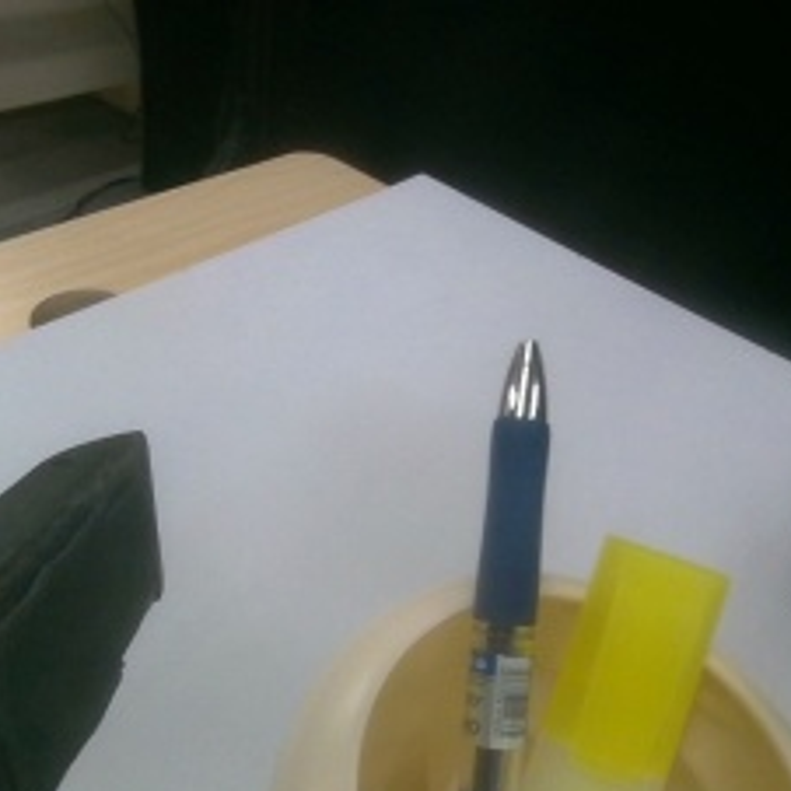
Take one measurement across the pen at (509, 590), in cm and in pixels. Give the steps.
Real size ~ 1.1 cm
Endpoints: (479, 588), (538, 593)
Apparent size = sqrt((538 - 479)**2 + (593 - 588)**2) = 59 px
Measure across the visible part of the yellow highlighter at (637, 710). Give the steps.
Real size ~ 2.3 cm
Endpoints: (559, 684), (684, 727)
Apparent size = sqrt((684 - 559)**2 + (727 - 684)**2) = 132 px
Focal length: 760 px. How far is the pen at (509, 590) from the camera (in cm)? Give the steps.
Distance from the camera = focal length * real size / apparent size = 760 * 1.1 / 59 = 14.2 cm
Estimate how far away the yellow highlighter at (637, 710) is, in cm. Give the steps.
Distance from the camera = focal length * real size / apparent size = 760 * 2.3 / 132 = 13.2 cm
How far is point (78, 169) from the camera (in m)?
1.80
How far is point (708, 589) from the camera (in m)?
0.14
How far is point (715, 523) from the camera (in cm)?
31.8
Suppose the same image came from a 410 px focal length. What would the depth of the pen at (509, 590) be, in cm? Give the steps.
Distance from the camera = focal length * real size / apparent size = 410 * 1.1 / 59 = 7.6 cm
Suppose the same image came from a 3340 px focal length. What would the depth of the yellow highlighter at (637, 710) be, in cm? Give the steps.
Distance from the camera = focal length * real size / apparent size = 3340 * 2.3 / 132 = 58.2 cm
